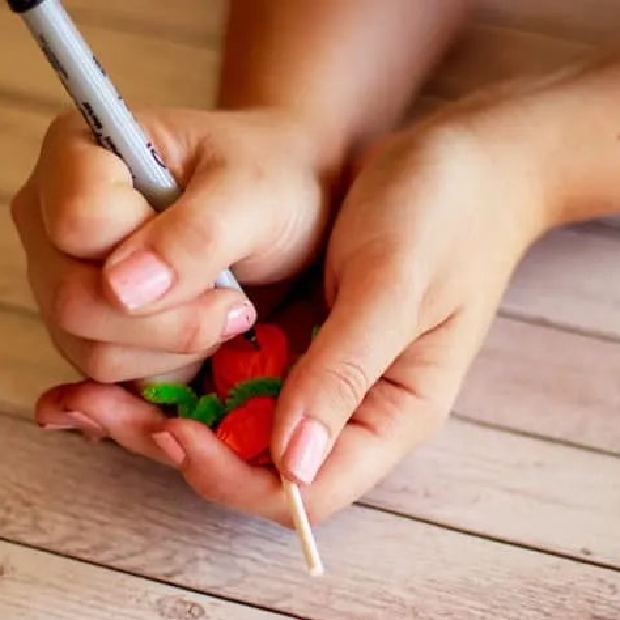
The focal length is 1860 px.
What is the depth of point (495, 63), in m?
0.542
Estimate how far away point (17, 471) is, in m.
0.460
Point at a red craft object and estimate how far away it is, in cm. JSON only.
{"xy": [250, 359], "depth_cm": 44.0}
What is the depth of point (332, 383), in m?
0.417
